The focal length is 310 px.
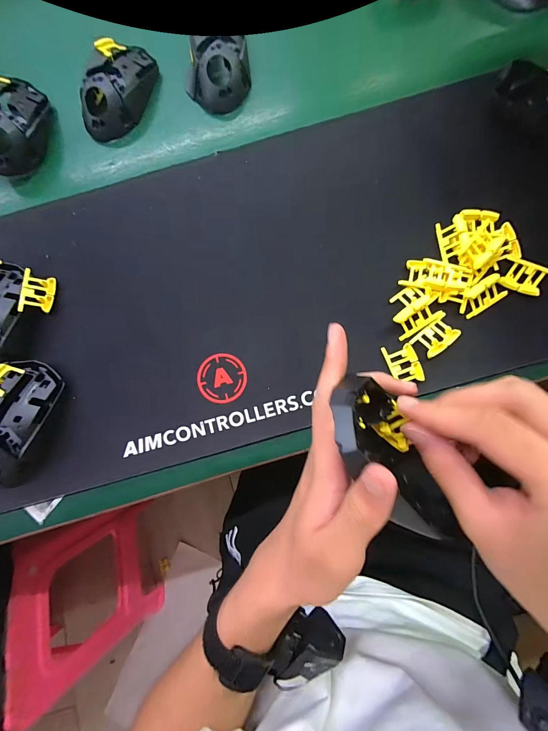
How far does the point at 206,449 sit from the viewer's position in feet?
0.968

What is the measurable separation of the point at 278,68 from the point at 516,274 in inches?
19.13

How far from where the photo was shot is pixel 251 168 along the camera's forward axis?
0.334 m

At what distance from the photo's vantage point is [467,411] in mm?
161

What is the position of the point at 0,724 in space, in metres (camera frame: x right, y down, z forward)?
(-0.431, 0.566, 0.496)

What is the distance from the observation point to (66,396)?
30.5cm

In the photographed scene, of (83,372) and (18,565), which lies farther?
(18,565)

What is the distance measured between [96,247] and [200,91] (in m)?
0.210

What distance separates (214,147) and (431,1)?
359 mm

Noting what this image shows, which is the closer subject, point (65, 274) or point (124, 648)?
point (65, 274)

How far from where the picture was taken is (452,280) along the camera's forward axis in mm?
293

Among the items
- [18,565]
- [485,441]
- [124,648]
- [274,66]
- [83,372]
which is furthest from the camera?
[124,648]

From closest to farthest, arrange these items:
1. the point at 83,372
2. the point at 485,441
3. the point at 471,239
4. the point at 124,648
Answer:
1. the point at 485,441
2. the point at 471,239
3. the point at 83,372
4. the point at 124,648

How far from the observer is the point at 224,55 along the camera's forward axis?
1.079ft

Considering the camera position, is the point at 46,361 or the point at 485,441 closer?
the point at 485,441

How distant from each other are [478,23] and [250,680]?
724mm

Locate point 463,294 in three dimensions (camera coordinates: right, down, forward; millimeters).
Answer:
(176, -66, 291)

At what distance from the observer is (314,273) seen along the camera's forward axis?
377 millimetres

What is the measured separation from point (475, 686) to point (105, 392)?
0.418 metres

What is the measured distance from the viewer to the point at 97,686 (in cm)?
92.2

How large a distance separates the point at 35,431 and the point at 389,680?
370 mm

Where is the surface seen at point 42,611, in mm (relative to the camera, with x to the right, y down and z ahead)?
(-438, 466, 597)

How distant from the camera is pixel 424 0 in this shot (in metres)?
0.410
